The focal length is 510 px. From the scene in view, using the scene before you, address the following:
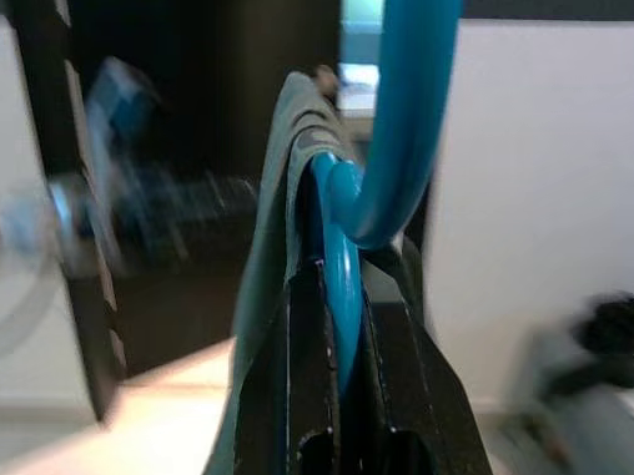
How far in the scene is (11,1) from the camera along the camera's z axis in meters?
0.862

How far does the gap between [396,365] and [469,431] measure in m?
0.012

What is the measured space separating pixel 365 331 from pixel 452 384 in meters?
0.014

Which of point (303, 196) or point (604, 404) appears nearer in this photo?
point (303, 196)

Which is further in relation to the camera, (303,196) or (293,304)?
(303,196)

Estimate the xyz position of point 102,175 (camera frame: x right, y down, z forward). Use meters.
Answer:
(-0.142, -0.041, 0.326)

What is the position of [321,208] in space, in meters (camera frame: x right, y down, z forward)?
(0.001, -0.006, 0.099)

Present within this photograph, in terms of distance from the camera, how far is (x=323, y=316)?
2.99 inches

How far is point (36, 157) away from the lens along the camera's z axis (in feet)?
3.188

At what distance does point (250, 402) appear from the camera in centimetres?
7.0

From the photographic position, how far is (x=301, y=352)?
71mm

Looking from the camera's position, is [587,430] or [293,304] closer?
[293,304]

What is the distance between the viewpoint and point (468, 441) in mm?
67

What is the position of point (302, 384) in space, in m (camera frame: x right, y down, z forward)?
(-0.002, 0.019, 0.066)

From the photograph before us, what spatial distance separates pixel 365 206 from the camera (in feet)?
0.223

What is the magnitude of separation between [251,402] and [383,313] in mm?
24

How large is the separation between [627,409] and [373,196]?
1046mm

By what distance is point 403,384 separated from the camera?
0.069m

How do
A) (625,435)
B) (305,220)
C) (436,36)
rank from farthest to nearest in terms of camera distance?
1. (625,435)
2. (305,220)
3. (436,36)

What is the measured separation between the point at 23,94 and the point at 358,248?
3.446ft

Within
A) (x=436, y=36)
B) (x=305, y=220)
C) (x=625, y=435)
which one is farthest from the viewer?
(x=625, y=435)

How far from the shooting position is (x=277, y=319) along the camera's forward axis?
0.252ft

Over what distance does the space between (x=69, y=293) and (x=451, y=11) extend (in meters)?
1.180
